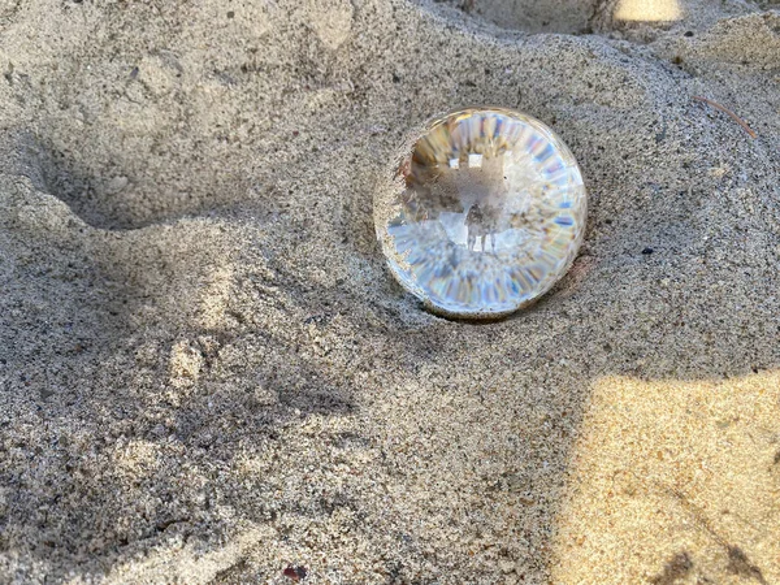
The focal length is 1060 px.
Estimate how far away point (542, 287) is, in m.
0.392
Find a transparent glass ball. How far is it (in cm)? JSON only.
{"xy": [481, 212], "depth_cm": 39.6}
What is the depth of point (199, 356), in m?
0.368
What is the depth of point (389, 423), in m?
0.362
